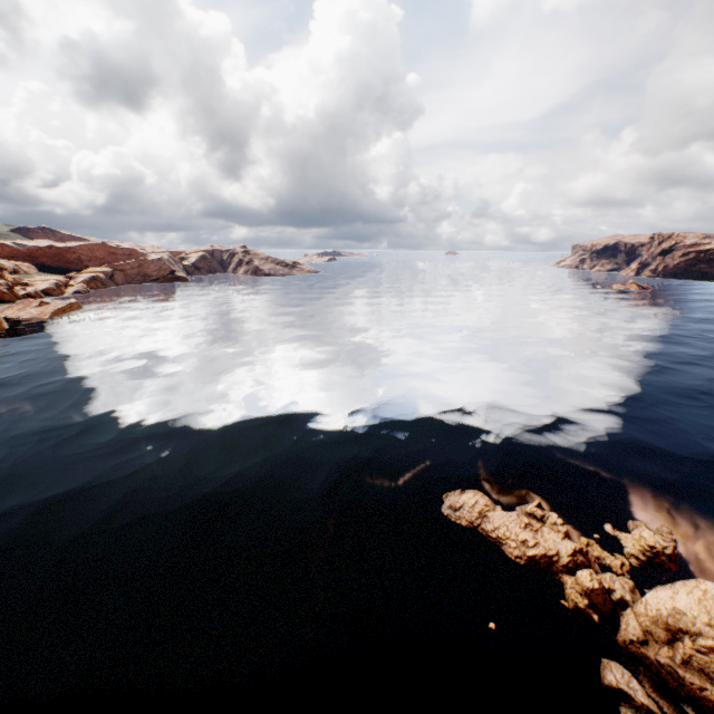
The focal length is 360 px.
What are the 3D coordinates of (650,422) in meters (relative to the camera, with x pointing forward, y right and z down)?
(25.59, 21.07, 4.68)

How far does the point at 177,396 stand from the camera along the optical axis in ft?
97.7

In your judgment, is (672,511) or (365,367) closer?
(672,511)

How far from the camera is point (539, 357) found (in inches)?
1567

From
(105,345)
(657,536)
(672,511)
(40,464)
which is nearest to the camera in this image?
(657,536)

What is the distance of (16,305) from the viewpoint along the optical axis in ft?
210

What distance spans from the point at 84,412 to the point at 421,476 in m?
25.4

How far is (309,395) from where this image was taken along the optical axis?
29.9m

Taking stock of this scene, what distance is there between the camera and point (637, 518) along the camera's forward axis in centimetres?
1675

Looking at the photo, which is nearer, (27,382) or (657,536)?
(657,536)

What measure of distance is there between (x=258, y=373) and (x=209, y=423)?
10197 millimetres

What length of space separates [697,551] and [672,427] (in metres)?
12.9

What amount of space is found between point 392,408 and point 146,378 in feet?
76.4

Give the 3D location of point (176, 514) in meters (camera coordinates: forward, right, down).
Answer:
(16.89, -8.52, 7.47)

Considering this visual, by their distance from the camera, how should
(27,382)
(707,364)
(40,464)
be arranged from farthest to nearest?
(707,364)
(27,382)
(40,464)

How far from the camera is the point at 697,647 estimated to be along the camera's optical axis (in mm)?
10055

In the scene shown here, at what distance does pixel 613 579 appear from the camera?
12852 mm

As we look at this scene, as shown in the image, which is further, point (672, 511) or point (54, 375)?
point (54, 375)

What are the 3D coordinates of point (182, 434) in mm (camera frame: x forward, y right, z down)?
(23922, -11699, 5196)

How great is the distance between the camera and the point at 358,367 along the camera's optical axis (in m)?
36.6

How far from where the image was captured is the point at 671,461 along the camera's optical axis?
2103 cm

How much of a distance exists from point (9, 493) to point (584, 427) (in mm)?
34317

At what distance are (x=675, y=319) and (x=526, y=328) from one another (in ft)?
93.4
